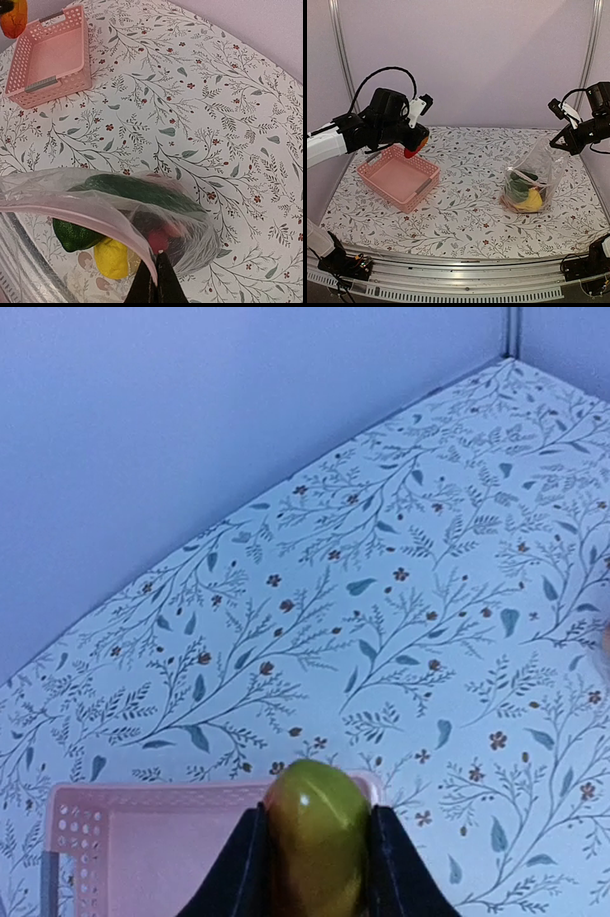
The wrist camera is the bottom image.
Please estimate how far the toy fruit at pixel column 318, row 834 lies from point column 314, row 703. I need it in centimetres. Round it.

33 centimetres

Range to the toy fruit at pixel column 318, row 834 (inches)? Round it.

3 inches

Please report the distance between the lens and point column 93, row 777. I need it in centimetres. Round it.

41 centimetres

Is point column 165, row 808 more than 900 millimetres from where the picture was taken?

No

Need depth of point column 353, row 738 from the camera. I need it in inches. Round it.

15 inches

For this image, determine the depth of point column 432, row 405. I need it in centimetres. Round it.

60 centimetres

